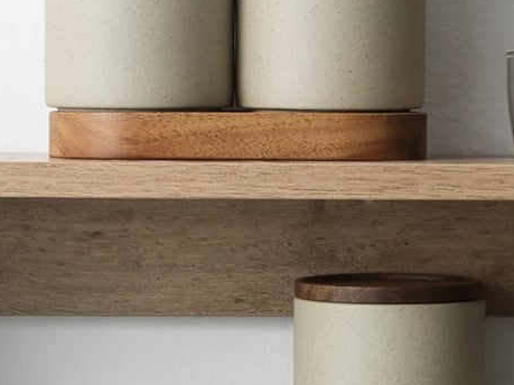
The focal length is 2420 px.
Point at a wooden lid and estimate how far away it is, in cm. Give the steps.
Position in the image: (388, 289)
Opposite edges: (296, 287), (482, 289)
Span in pixels = √((482 - 296)² + (289 - 287)²) = 186 px
Real span ≈ 10.0 cm
Distance from the camera = focal length × real span / span in pixels = 2420 × 10.0 / 186 = 130.1 cm
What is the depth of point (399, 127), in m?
1.278
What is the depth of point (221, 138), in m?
1.274
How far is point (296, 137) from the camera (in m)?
1.270
